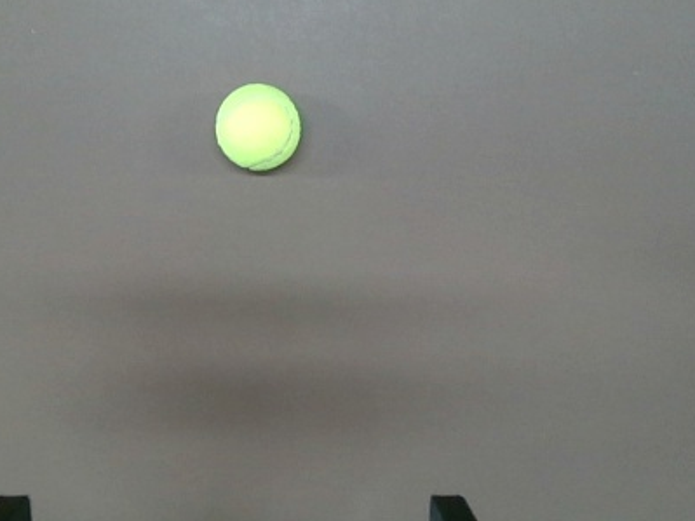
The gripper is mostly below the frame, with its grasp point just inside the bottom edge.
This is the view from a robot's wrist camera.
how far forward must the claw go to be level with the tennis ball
14.0 inches.
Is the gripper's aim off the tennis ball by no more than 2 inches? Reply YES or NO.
NO.
